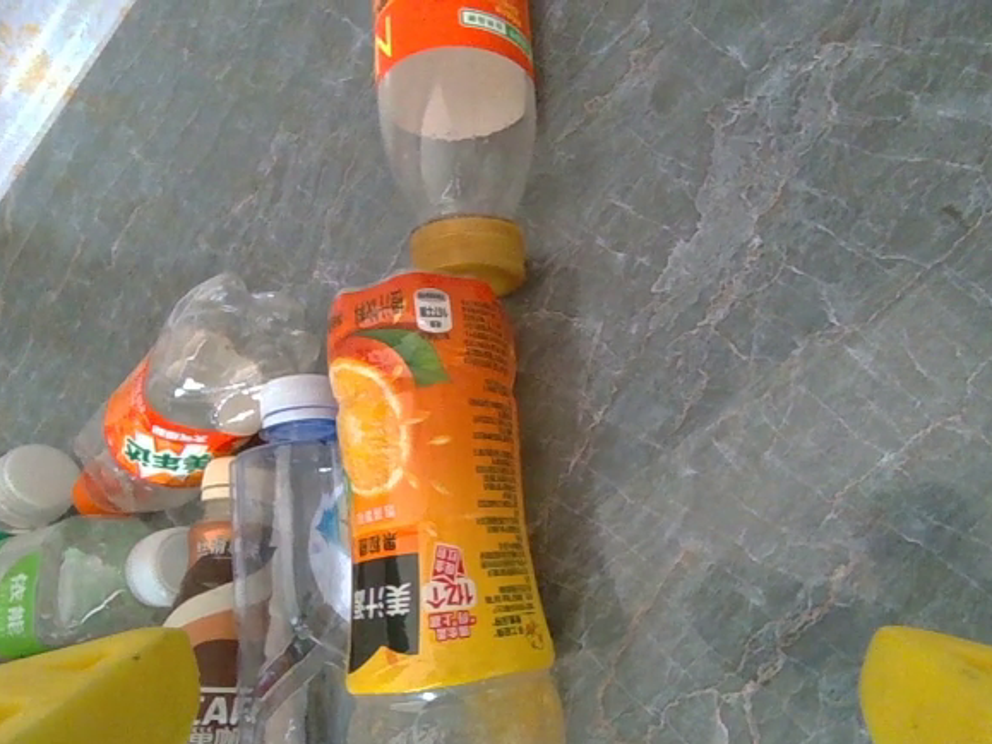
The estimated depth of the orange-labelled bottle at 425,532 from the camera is 19.1 centimeters.
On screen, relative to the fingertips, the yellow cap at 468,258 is higher.
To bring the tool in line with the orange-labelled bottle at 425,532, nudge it left.
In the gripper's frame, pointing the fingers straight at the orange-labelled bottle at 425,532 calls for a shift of 2.9 centimeters to the left and 4.3 centimeters down.
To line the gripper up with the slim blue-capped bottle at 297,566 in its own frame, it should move 7.8 centimeters to the left and 7.5 centimeters down.
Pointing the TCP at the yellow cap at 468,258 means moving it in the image up.
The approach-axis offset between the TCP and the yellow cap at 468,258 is 15.1 centimeters.
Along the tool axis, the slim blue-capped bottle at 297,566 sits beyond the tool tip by 11.1 centimeters.
